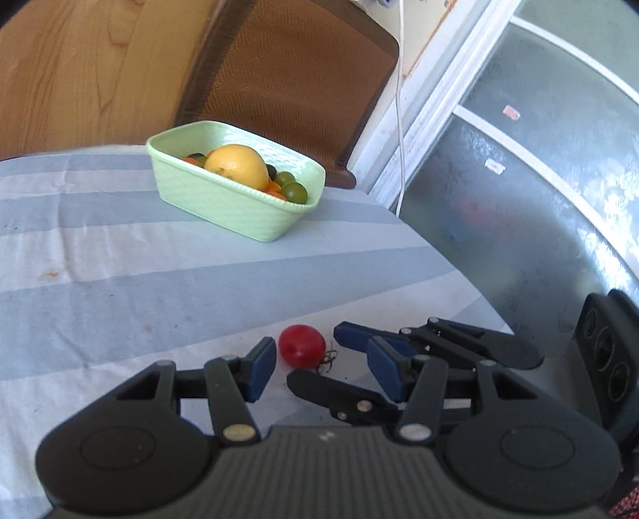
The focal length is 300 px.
In the comparison between the spot at pixel <251, 69> and the spot at pixel <450, 151>, the closer to the camera is the spot at pixel <251, 69>.
Of the spot at pixel <350, 169> and the spot at pixel <330, 277>, the one sitting further away is the spot at pixel <350, 169>.
Between the spot at pixel <217, 184> and the spot at pixel <266, 395>, the one that comes first in depth is the spot at pixel <266, 395>.
The z-distance from the camera to the spot at pixel <199, 185> is 22.1 cm.
The Euclidean distance from the spot at pixel <450, 151> to the spot at pixel <251, 69> measures 40.8 cm.
